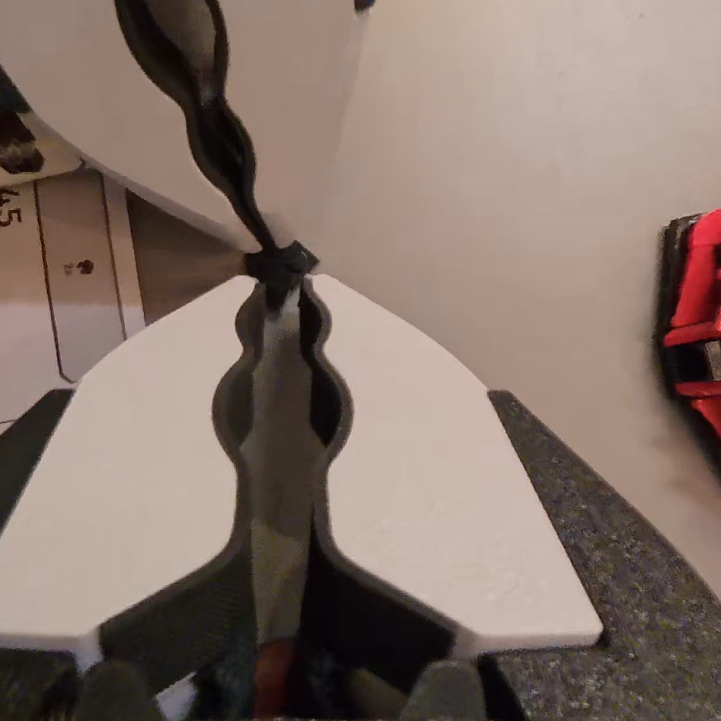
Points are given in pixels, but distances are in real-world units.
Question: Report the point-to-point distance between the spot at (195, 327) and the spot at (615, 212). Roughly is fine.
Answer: Approx. 4 inches

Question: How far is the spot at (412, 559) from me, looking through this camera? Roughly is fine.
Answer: Approx. 3 inches

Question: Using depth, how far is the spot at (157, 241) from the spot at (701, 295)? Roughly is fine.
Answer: Approx. 5 inches

